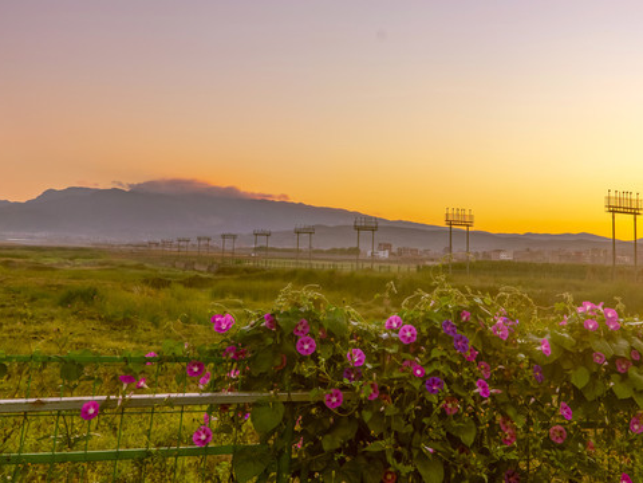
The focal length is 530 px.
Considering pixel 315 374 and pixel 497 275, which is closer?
pixel 315 374

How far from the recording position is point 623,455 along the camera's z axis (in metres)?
2.60

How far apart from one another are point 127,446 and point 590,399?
17.8ft

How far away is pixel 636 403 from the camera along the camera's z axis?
8.14ft

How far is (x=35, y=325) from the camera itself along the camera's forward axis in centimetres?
1690

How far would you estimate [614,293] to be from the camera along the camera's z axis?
27.3 meters

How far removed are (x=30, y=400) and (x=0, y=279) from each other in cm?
3887

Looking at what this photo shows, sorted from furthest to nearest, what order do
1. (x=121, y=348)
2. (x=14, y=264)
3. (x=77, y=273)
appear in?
(x=14, y=264)
(x=77, y=273)
(x=121, y=348)

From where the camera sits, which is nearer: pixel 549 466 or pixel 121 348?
pixel 549 466

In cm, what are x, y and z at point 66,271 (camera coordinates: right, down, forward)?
(-2340, 282, 5170)

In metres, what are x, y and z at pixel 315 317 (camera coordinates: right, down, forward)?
(-0.02, 0.35, 2.43)

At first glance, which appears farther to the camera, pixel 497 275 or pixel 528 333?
pixel 497 275

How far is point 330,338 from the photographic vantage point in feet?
7.94

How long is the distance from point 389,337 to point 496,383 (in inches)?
23.2

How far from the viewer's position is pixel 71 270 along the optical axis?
180ft

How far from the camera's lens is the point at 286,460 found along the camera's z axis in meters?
2.45

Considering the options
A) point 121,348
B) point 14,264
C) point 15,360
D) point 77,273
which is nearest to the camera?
point 15,360

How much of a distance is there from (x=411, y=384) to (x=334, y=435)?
1.37 feet

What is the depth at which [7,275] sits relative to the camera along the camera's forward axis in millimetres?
41285

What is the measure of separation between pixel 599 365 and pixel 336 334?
132cm

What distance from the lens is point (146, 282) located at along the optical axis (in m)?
36.7

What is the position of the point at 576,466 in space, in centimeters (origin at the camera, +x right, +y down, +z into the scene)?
(128, 113, 253)

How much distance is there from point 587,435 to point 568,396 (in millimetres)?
228
